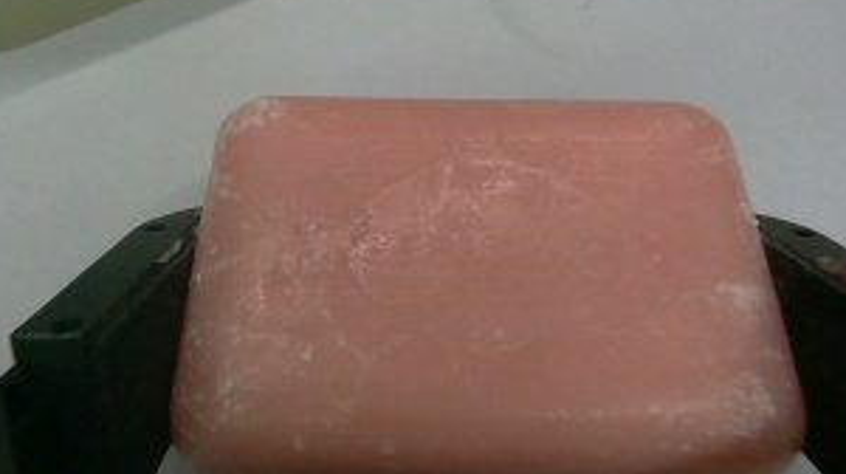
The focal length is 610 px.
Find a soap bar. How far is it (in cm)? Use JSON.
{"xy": [483, 314], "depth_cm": 6.7}
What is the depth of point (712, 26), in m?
0.13
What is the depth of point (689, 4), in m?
0.14
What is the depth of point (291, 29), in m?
0.13
